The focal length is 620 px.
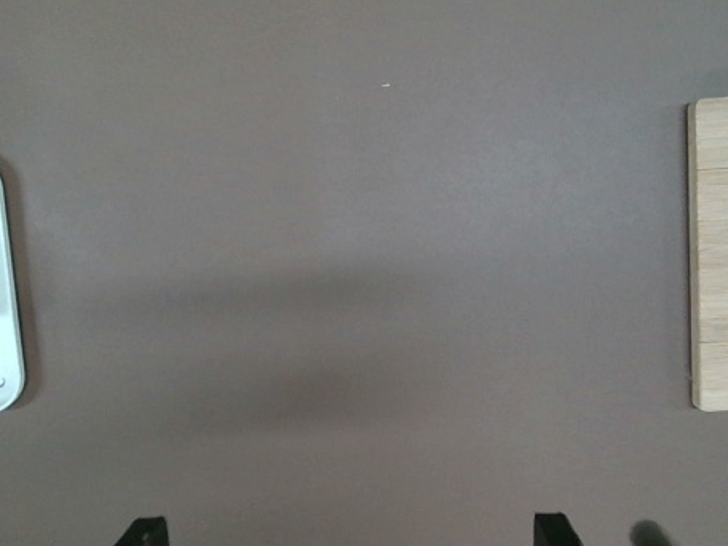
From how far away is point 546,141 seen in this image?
0.475m

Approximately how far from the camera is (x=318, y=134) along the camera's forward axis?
49.3cm

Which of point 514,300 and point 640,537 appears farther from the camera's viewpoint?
point 514,300

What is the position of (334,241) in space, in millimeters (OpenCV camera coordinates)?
(-23, -24, 498)

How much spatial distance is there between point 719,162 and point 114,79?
473 mm

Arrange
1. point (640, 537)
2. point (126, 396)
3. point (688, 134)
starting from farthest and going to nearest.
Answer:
point (126, 396) > point (688, 134) > point (640, 537)

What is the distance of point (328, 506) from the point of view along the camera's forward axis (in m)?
0.515

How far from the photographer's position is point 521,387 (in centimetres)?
49.0

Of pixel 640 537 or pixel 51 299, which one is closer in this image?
pixel 640 537

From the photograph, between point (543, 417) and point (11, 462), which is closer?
point (543, 417)

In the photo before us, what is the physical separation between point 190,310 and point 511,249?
26.5cm

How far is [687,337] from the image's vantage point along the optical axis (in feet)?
1.552

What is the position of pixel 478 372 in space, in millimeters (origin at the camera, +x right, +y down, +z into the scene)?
(92, 81, 493)

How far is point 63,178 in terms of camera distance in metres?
0.518

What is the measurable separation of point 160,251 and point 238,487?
0.686ft

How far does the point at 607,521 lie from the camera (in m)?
0.491

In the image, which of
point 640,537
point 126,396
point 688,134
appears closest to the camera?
point 640,537

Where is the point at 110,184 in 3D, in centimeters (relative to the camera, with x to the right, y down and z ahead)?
(-20.6, -7.2, 51.4)

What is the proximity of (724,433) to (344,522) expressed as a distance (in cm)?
31.9

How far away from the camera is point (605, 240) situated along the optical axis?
1.558ft

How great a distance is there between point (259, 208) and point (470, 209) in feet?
0.551

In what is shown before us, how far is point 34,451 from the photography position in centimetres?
54.0

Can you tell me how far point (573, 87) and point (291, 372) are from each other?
1.039ft
